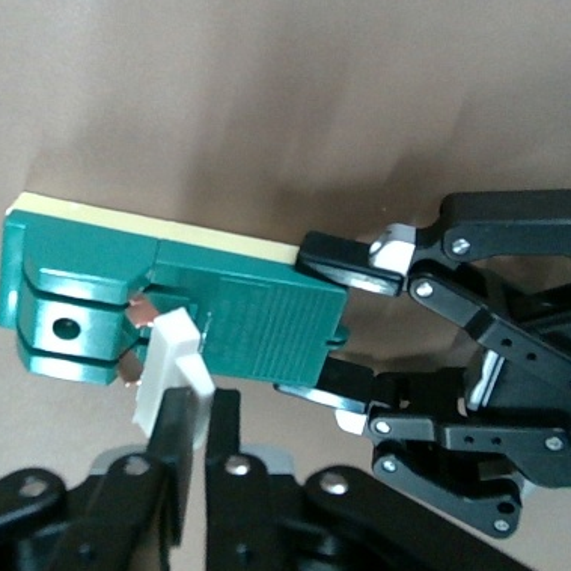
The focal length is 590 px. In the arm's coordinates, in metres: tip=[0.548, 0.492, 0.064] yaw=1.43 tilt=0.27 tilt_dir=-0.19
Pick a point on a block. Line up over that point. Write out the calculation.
Block: at (207, 306)
Going straight down, the gripper lands at: (207, 346)
Error right in the image ≈ 0.001 m
Error up in the image ≈ 0.015 m
Image right, in the arm's axes = (cos(yaw), sin(yaw)) = (cos(1.43), sin(1.43)) = (0.140, 0.990)
Image up, in the arm's axes = (-sin(yaw), cos(yaw)) = (-0.990, 0.140)
Move = error right × image right + error up × image up = 0.001 × (0.140, 0.990) + 0.015 × (-0.990, 0.140) = (-0.015, 0.003) m
New position = tip + move = (0.548, 0.492) + (-0.015, 0.003) = (0.533, 0.495) m
Distance to move = √((-0.015)² + 0.003²) = 0.015 m
Lined up to begin with (within 0.02 m)? 0.015 < 0.02, so yes
